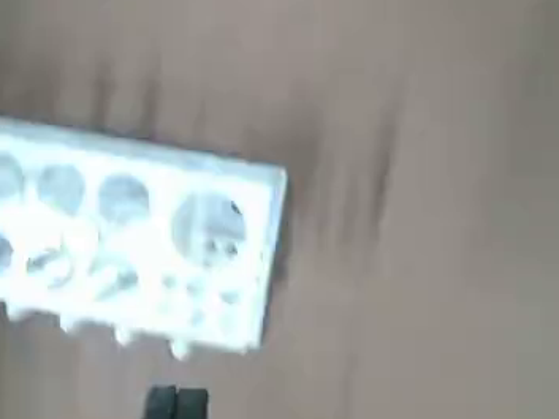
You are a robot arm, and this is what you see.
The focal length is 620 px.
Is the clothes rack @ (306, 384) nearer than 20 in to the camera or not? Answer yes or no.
The camera can't see the clothes rack from here.
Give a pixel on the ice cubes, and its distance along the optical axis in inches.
The camera can't see the ice cubes from here.
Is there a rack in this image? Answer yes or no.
Yes.
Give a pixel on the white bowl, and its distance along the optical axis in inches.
I can't answer that: there isn't a white bowl in the photo.
